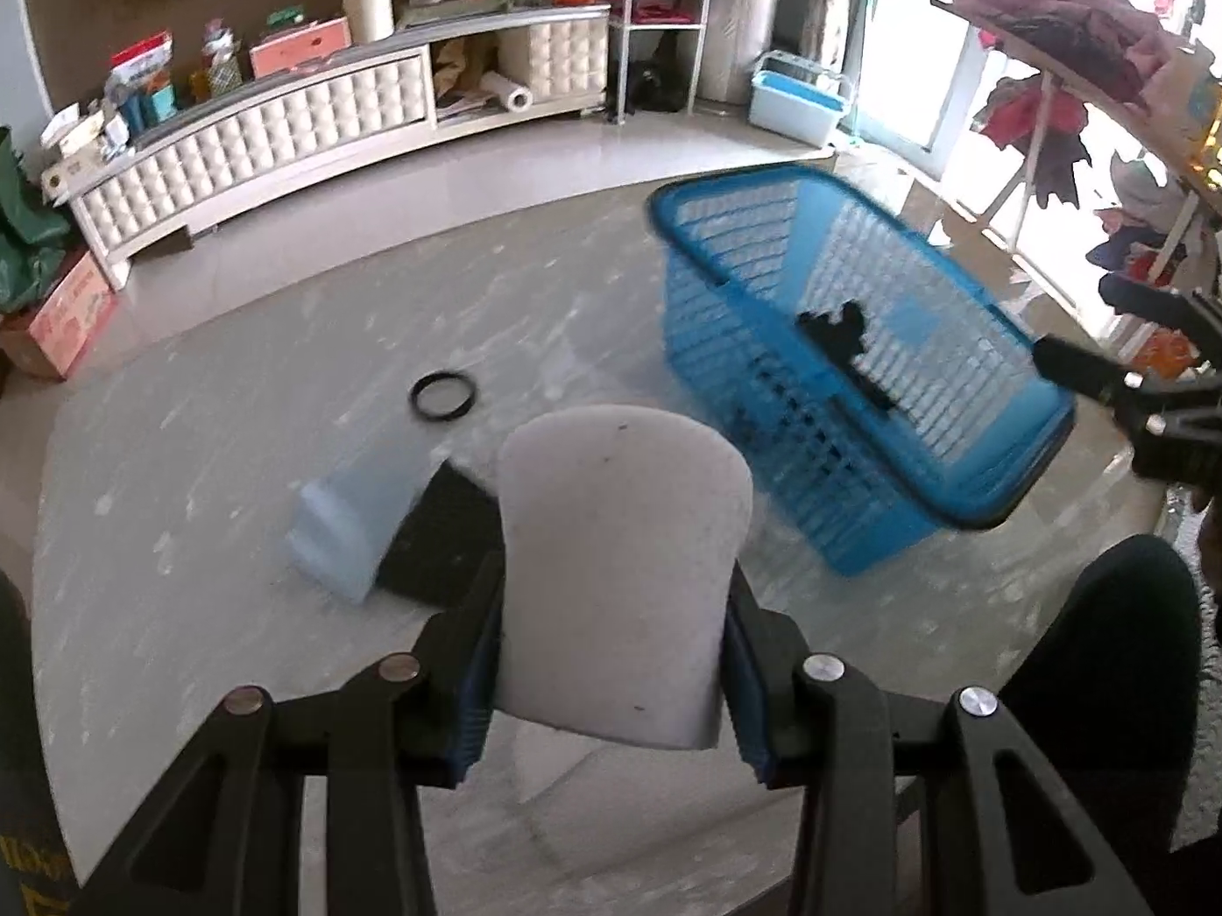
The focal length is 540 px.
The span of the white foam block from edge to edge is 4.3 cm.
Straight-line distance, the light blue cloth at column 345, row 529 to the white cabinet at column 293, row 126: 133.6 cm.
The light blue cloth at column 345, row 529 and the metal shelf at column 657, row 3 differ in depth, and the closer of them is the light blue cloth.
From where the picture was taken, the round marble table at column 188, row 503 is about 29.5 cm away.
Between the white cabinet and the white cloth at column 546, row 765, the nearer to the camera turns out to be the white cloth.
